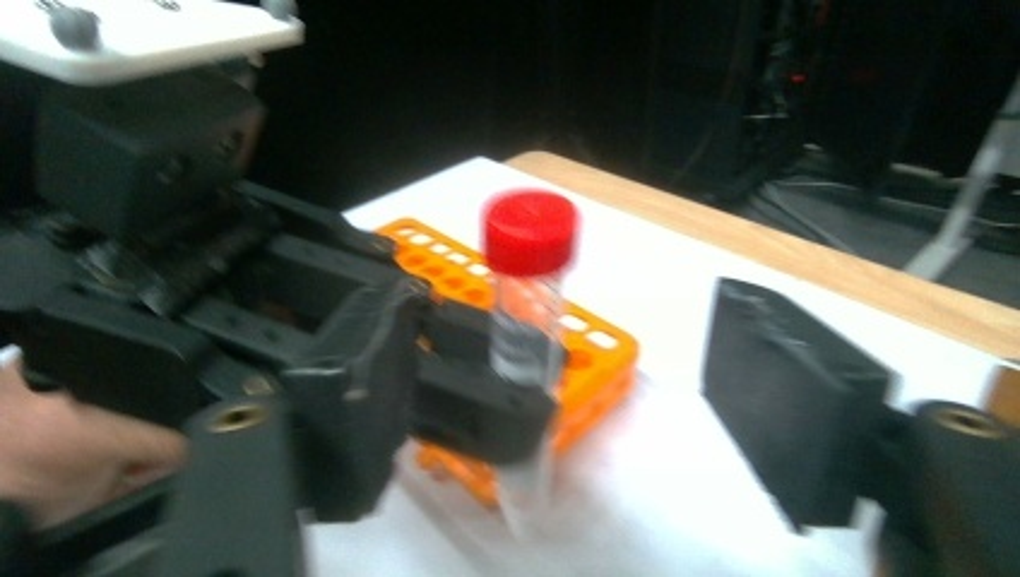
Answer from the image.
Prompt: For the log: distance between the orange perforated rack at (436,258) and the red cap at (530,234)? Report lengths in millimetres. Format: JSON
Response: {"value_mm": 297}

Prompt: How wide is the red cap at (530,234), so I know how far to open the claw? Report lengths in millimetres. Format: JSON
Response: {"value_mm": 18}

